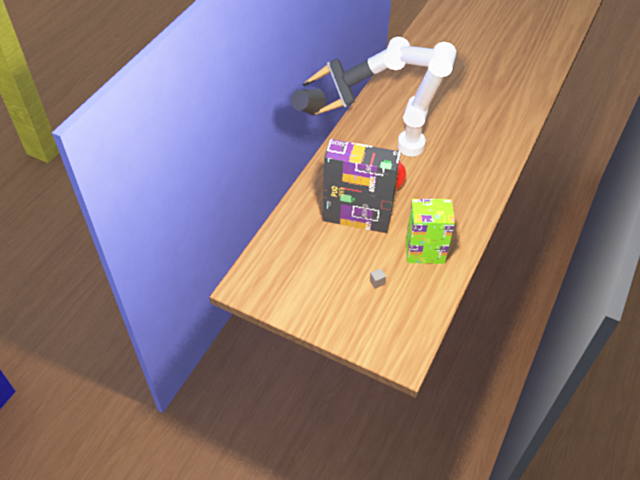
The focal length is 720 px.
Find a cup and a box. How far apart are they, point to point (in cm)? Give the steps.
Cup: pixel (308, 100), depth ≈ 183.1 cm
Box: pixel (429, 231), depth ≈ 157.1 cm
Gap across the image ≈ 43.1 cm
Depth gap = 183.1 - 157.1 = 26.0 cm
Distance = √(gap across the image² + depth gap²) = √(43.1² + 26.0²) = 50.3 cm
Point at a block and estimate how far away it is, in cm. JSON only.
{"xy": [377, 278], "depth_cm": 159.6}
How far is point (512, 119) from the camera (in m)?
1.975
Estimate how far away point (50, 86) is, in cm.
336.2
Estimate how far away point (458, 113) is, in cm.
198.8
